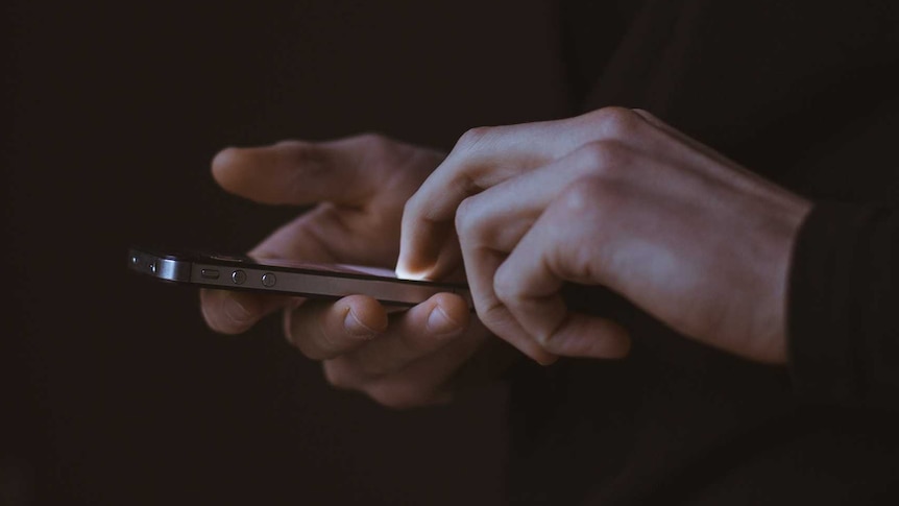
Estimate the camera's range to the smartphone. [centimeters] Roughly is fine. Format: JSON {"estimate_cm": 47}
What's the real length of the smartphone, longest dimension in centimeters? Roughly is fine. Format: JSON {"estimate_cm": 12}
